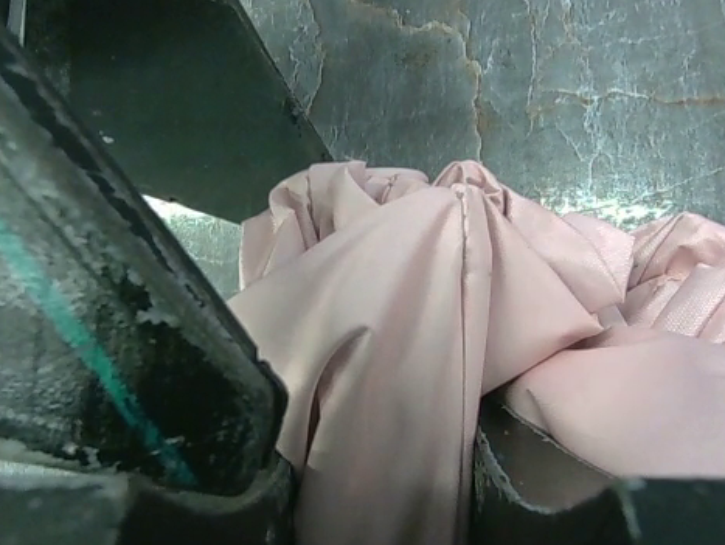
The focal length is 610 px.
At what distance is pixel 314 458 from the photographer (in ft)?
0.27

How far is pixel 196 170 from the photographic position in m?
0.14

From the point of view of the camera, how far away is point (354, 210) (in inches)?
4.41

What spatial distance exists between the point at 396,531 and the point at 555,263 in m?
0.05

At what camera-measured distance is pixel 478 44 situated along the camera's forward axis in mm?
157

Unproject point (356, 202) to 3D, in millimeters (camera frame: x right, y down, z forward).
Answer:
(-1, -13, 114)

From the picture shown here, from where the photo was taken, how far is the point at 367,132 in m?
0.17

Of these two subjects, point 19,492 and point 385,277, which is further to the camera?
point 385,277

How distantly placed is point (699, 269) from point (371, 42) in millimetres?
106

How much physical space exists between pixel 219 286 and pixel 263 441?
5.08 inches

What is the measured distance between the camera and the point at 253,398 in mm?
62

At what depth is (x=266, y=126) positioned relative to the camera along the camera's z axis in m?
0.13

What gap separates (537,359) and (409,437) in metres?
0.03

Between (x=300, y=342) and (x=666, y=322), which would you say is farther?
(x=666, y=322)

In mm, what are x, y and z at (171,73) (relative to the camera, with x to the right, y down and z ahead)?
(-39, -41, 128)

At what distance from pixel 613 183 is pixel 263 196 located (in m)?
0.08

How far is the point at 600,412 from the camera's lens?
8.7 centimetres

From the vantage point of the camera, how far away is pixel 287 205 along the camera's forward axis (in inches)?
4.87

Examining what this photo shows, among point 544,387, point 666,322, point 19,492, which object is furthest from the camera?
point 666,322

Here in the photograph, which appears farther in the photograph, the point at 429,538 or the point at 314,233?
the point at 314,233

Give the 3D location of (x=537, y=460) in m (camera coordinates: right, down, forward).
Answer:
(0.024, 0.026, 0.081)

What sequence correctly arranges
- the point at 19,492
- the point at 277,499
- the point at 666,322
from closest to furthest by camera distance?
the point at 19,492 → the point at 277,499 → the point at 666,322
